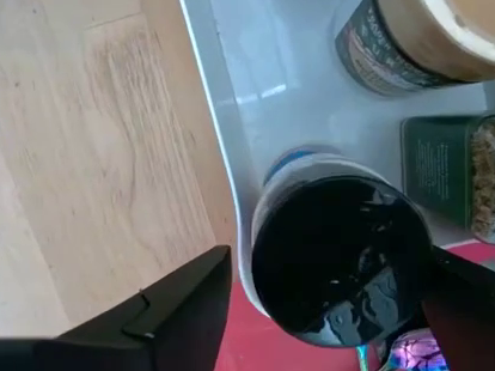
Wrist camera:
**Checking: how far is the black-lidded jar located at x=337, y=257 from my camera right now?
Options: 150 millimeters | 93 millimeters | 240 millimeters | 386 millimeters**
93 millimeters

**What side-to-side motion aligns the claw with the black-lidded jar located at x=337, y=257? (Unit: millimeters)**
right by 2 millimeters

